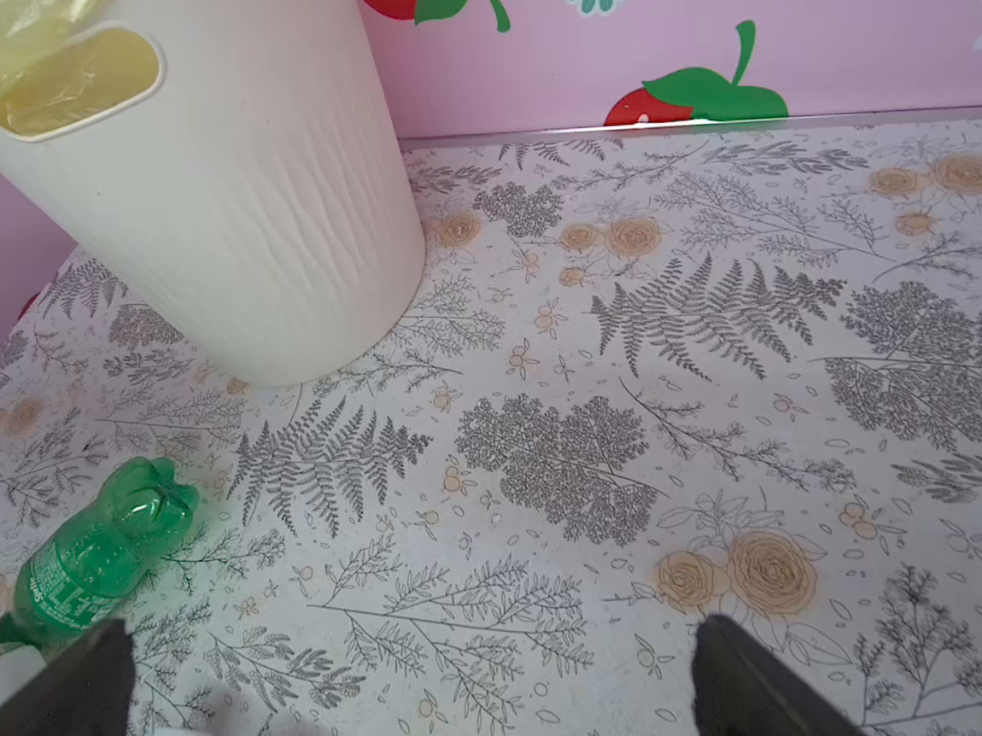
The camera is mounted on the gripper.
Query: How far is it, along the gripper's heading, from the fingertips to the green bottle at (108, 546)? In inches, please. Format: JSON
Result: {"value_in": 8.1}
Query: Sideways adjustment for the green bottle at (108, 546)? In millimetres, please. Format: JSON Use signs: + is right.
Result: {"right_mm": -190}
